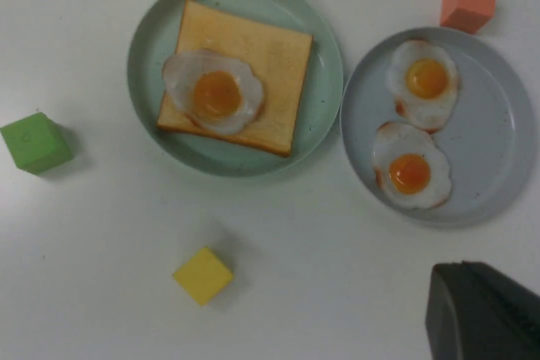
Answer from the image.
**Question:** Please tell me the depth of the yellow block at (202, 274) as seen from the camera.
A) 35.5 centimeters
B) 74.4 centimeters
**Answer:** A

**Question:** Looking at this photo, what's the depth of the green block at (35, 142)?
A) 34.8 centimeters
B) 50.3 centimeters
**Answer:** A

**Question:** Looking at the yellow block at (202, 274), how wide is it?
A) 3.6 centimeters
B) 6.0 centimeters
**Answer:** A

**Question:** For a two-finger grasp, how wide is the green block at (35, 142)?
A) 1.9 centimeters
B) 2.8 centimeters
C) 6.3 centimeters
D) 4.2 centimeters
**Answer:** D

